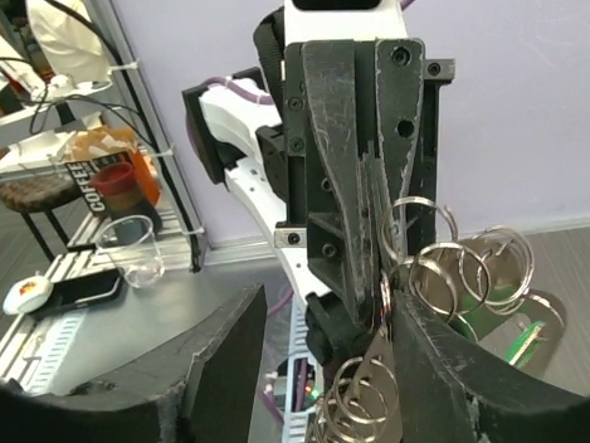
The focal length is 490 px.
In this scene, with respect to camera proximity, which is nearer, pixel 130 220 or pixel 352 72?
pixel 352 72

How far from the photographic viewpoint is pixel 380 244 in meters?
0.17

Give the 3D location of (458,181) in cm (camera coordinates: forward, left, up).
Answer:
(78.1, -26.4, 6.4)

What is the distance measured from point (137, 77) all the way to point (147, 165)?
0.34 m

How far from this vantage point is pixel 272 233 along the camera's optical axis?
545 millimetres

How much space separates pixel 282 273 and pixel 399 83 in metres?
0.60

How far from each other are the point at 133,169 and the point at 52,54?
1.645 ft

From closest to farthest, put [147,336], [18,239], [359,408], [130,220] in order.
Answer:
[359,408]
[147,336]
[130,220]
[18,239]

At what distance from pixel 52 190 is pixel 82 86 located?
34.83 inches

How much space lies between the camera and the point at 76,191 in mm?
1529

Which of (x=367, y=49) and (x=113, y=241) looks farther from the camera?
(x=113, y=241)

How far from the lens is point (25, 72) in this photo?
3.902 feet

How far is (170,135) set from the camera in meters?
0.75

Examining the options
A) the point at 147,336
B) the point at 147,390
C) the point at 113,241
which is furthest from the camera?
the point at 113,241

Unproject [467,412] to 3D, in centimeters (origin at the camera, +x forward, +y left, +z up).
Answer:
(6.5, -2.4, -2.6)

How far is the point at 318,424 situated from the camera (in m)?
0.16

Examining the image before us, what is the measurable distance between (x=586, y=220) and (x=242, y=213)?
1.807ft

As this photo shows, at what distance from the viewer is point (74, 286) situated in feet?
2.79

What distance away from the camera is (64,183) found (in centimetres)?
152.6

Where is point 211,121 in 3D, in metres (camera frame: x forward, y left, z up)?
(0.535, 0.087, 0.105)

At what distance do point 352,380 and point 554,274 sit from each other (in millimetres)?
614

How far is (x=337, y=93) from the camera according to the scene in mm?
202

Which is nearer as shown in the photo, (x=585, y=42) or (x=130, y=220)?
(x=585, y=42)
